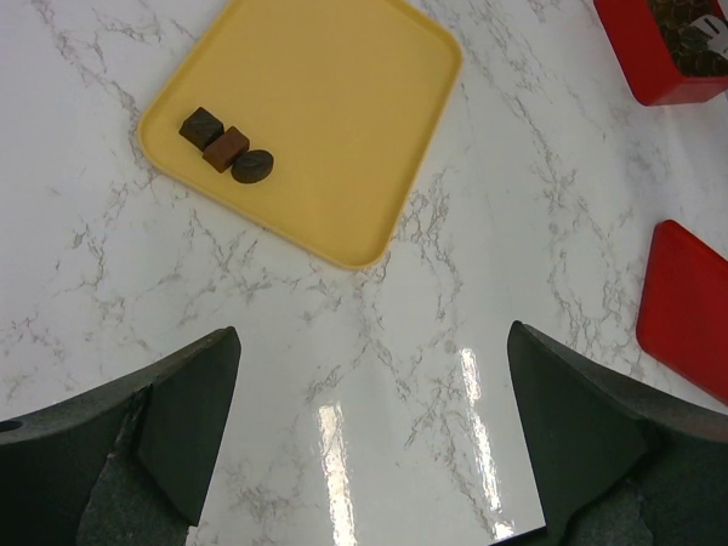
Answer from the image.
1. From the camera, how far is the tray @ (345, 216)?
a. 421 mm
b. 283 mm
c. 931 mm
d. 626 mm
a.
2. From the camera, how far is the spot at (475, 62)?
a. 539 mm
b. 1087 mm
a.
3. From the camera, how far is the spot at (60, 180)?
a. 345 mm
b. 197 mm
a.
